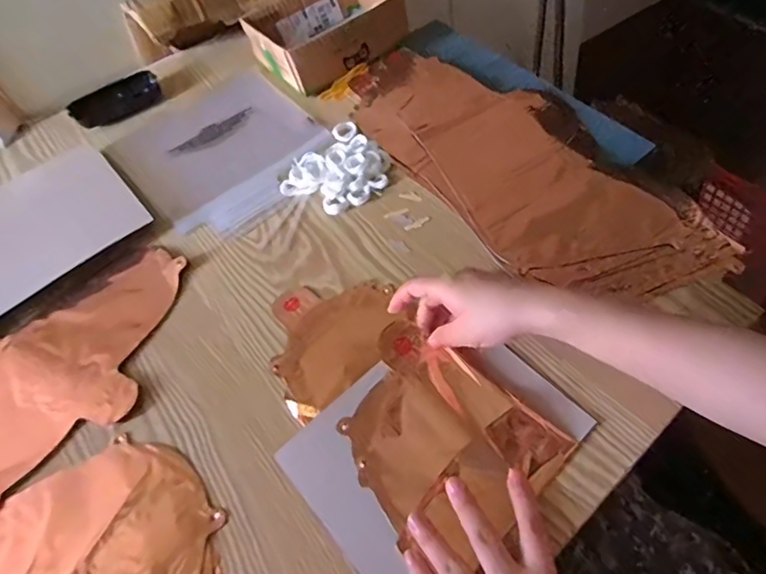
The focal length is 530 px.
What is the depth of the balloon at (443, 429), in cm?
41.1
